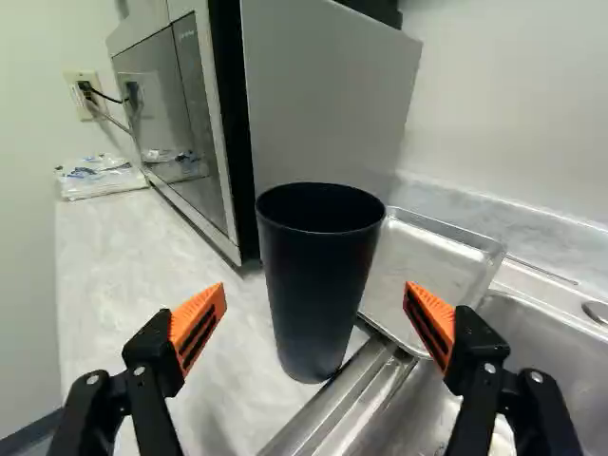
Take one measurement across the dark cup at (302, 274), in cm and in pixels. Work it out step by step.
Real size ≈ 16.2 cm
Edges: (280, 359), (327, 183)
Apparent size = √((327 - 280)² + (359 - 183)²) = 182 px
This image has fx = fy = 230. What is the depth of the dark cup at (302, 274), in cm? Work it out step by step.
Distance from the camera = focal length × real size / apparent size = 230 × 16.2 / 182 = 20.5 cm
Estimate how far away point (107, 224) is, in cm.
43.3
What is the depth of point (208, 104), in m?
0.210
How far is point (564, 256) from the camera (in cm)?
35.7
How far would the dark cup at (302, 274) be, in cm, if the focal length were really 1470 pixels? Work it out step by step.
Distance from the camera = focal length × real size / apparent size = 1470 × 16.2 / 182 = 130.8 cm
